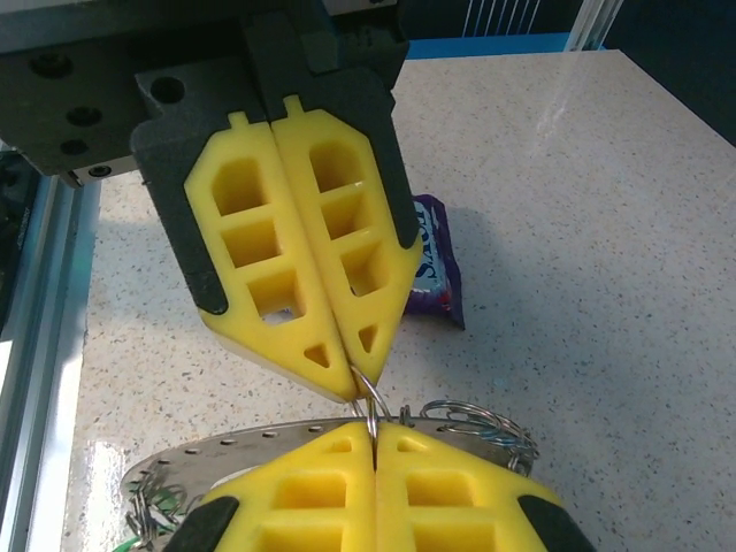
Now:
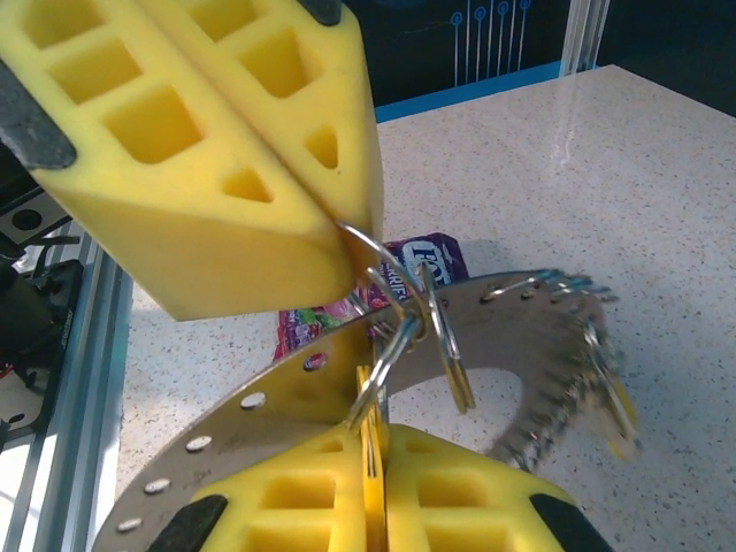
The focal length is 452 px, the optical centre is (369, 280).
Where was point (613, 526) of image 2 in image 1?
hidden
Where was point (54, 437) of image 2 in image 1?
[9, 343]
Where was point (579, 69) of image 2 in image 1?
[585, 47]
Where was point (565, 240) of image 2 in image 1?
[545, 225]
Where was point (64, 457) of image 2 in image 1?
[19, 364]
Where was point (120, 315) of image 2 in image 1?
[82, 221]
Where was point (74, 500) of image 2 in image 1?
[31, 410]
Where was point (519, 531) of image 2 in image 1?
on the gripper
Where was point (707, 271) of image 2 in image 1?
[664, 278]
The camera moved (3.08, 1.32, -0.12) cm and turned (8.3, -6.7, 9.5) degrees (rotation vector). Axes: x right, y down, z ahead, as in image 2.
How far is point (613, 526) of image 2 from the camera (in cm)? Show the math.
Same point in image 1: hidden, so can't triangulate
Depth by eye: about 24.4 cm
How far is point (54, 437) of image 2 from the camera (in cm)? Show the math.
Same point in image 1: (9, 343)
Lens distortion: small
Corrected for the turn = (9, 343) rotated by (-8.3, 6.7, -9.5) degrees = (96, 456)
Disparity in x = 96 - 54 = 42 px
Pixels from centre = 96 - 369 = -273 px
Depth = (focal length * move right - pixels from centre * move ahead) / disparity = (452 * 3.08 - (-273) * (-0.12)) / 42 = (1392.16 - 32.76) / 42 = 1359.4 / 42 = 32.4 cm
